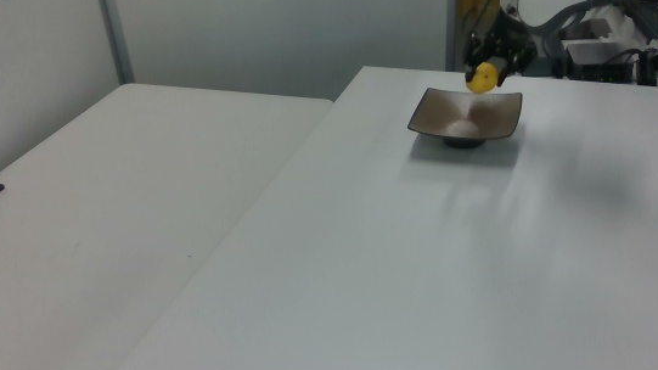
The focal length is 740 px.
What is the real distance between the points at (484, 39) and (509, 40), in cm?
5.3
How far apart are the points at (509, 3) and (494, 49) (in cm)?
10.8
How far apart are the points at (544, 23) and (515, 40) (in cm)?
19.0
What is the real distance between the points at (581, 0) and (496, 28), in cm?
26.2
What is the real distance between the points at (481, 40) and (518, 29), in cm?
8.2
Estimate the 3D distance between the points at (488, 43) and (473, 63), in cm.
5.5
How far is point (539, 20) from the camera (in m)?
1.202
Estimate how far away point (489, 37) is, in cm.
141.9
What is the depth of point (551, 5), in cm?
117.9
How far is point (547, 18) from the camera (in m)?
1.194
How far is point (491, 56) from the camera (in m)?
1.447
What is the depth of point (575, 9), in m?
1.159
